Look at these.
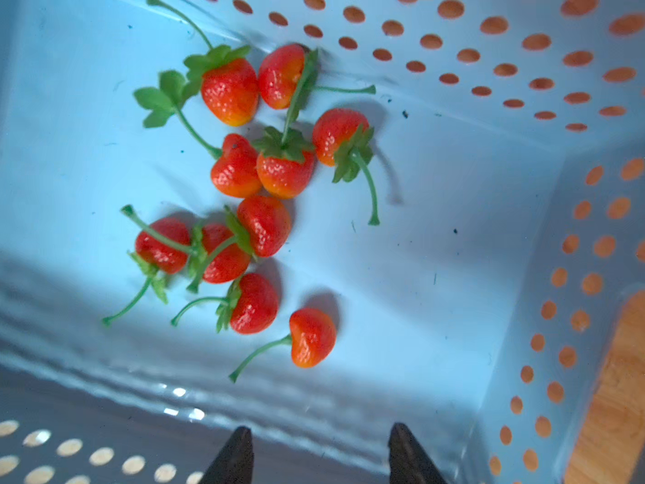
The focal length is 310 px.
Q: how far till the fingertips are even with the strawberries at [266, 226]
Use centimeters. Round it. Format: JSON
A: {"estimate_cm": 7}
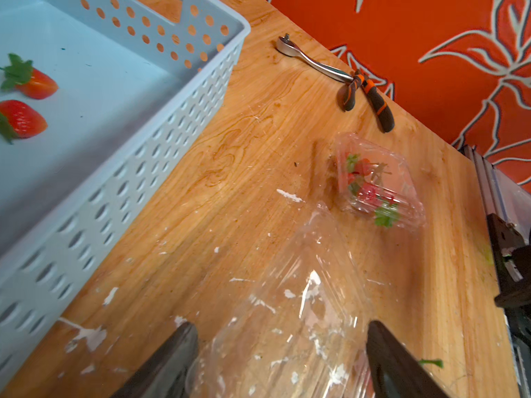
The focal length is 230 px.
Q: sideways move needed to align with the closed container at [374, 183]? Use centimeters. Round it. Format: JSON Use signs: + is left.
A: {"left_cm": -9}
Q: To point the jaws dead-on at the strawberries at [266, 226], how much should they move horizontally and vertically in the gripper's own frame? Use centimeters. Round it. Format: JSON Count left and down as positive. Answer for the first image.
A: {"left_cm": 3, "down_cm": -4}
